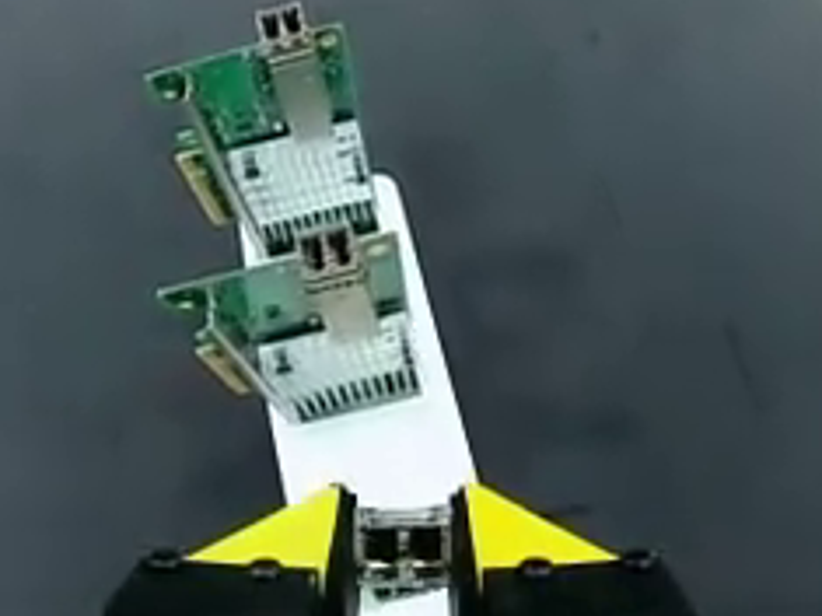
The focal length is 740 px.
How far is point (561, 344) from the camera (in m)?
0.324
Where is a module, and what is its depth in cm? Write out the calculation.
Pixel: (271, 155)
Opposite edges: (176, 158), (355, 110)
Apparent span = √((355 − 176)² + (158 − 110)²) = 185 px
Real span ≈ 6.7 cm
Distance = focal length × real span / apparent span = 740 × 6.7 / 185 = 26.8 cm
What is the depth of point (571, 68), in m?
0.397
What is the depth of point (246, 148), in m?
0.258
